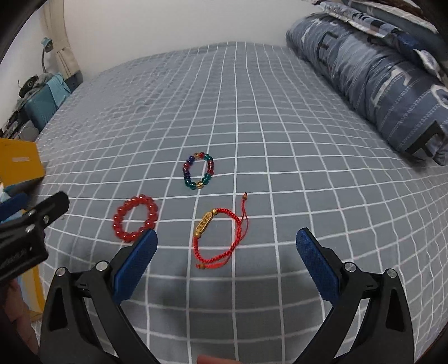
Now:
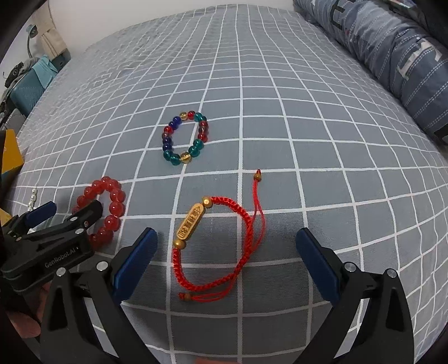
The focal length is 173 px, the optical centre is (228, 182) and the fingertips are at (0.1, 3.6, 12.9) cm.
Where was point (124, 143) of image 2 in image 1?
[153, 172]
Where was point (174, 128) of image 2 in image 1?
[190, 164]
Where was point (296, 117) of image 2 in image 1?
[274, 156]
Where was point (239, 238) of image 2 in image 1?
[233, 232]
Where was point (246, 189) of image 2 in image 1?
[238, 204]
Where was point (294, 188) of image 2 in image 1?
[268, 204]
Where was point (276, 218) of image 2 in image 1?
[255, 221]
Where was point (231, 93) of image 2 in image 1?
[229, 138]
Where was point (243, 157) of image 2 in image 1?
[236, 185]
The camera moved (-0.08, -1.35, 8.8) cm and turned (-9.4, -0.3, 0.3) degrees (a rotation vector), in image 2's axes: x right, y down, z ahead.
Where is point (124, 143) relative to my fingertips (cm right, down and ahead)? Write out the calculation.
Same point in image 1: (153, 172)
Lens distortion: too large to triangulate
Depth: about 17.2 cm
Right of the camera: about -12.1 cm
Down from the camera: about -4.6 cm
From the fingertips = (right, down, depth) - fingertips = (-12.1, -4.6, 17.2) - (0.1, 3.6, 12.9) = (-12.2, -8.2, 4.3) cm
Would the fingertips close on that exact spot? no
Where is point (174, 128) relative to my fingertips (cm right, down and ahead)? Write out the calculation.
Same point in image 1: (190, 164)
Lens distortion: too large to triangulate
Depth: about 17.5 cm
Right of the camera: about -5.9 cm
Down from the camera: about -5.8 cm
From the fingertips = (right, down, depth) - fingertips = (-5.9, -5.8, 17.5) - (0.1, 3.6, 12.9) = (-6.0, -9.4, 4.6) cm
Would the fingertips close on that exact spot? no
